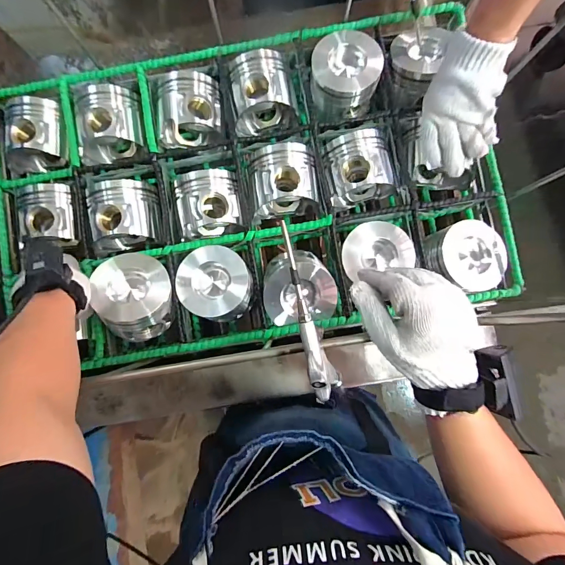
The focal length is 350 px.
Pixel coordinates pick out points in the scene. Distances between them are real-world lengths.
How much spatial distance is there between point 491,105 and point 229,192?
0.382m

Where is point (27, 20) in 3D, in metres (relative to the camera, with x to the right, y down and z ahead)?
(-0.734, -0.754, 1.007)

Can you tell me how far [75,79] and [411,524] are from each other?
0.733 metres

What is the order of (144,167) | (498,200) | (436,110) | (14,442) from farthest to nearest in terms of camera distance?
(144,167) → (498,200) → (436,110) → (14,442)

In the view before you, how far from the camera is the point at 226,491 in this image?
25.1 centimetres

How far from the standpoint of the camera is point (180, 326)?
54.9 centimetres

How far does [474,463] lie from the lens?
347 millimetres

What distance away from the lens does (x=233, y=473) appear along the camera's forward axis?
25.5 cm

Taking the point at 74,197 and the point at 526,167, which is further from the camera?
the point at 526,167

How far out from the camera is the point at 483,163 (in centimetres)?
57.1

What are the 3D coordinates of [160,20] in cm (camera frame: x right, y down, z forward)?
(-27.9, -59.6, 79.8)

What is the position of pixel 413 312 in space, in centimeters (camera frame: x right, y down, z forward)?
(12.0, 2.8, 32.5)

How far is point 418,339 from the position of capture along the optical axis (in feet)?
1.067

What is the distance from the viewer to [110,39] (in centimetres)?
103.5

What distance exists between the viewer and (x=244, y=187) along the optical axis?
0.565 m

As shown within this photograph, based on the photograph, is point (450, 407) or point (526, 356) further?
point (526, 356)

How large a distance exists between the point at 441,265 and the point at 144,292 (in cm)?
45.2

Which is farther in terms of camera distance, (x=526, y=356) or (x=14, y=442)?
(x=526, y=356)

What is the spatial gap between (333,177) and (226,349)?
316 millimetres

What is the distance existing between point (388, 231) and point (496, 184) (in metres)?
0.181

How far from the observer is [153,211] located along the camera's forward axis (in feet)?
1.895

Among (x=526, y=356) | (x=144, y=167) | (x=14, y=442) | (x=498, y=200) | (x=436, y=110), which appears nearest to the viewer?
(x=14, y=442)

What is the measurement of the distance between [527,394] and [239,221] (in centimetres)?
148.3
